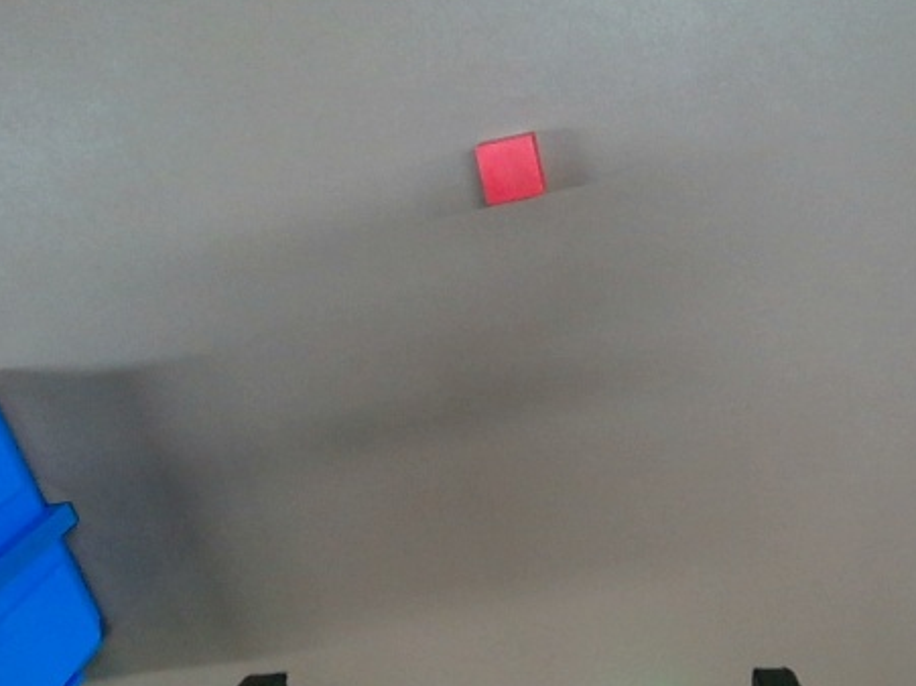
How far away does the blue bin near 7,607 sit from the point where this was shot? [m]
About 0.536 m.
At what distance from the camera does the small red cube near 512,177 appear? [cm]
Looks like 46.8 cm.
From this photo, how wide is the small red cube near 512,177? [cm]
3.6 cm wide.
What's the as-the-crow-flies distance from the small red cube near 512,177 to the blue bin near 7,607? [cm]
It comes to 45.4 cm.
